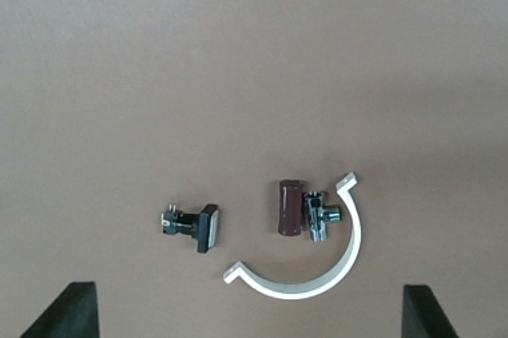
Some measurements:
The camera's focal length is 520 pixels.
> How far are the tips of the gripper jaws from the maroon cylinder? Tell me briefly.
approx 17.2 inches
